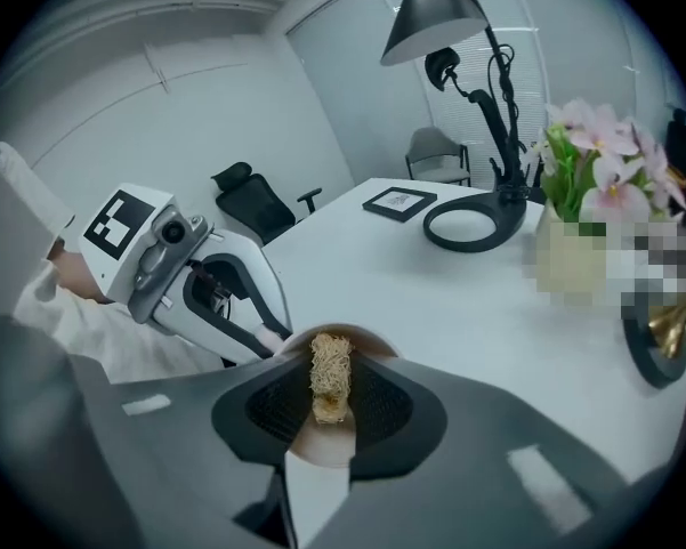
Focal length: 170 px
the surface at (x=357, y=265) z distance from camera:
29.5 centimetres.
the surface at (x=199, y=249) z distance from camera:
11.6 centimetres.
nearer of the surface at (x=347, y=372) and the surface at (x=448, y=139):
The surface at (x=347, y=372).
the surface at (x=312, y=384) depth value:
9.9 centimetres.
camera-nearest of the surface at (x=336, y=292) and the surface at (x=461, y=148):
The surface at (x=336, y=292).
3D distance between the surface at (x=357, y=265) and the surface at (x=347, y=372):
21.0 centimetres.
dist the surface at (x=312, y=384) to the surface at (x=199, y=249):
13.5 centimetres.
